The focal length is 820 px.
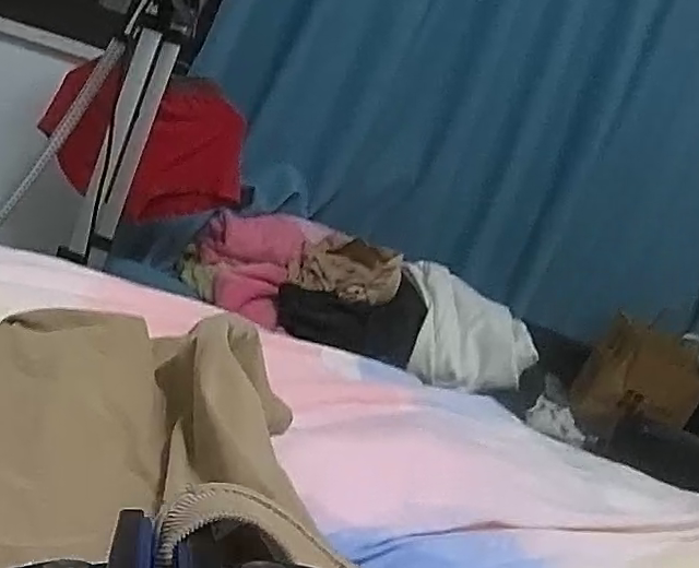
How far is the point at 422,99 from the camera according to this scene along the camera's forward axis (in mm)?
1957

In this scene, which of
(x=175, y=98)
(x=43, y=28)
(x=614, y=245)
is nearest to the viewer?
(x=175, y=98)

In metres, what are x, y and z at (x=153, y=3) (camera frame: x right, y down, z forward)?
(-0.302, -0.461, 1.245)

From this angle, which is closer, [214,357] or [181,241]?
[214,357]

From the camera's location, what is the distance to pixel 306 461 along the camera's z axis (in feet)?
2.041

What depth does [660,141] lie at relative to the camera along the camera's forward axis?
213.4cm

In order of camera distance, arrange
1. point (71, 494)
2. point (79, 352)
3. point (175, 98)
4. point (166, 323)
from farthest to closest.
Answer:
point (175, 98) > point (166, 323) > point (79, 352) > point (71, 494)

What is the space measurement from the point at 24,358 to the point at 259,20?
1.451 meters

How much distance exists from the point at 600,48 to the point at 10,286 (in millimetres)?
1806

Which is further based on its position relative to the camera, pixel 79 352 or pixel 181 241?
pixel 181 241

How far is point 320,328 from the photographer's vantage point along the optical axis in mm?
1536

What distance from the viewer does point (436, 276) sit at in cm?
165.3

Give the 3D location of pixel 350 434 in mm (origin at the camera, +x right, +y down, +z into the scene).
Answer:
(2, 129, 699)

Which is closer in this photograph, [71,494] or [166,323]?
[71,494]

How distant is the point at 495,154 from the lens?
2.041m

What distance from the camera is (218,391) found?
0.467m

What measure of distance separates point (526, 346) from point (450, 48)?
2.650 ft

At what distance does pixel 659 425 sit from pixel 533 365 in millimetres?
294

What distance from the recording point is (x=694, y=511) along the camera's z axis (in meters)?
0.970

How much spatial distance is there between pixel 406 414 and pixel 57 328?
15.65 inches

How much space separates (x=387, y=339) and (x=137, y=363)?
42.07 inches

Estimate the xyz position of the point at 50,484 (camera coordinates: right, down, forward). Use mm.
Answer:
(-146, 100, 375)

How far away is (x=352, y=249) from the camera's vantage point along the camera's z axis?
1688 millimetres
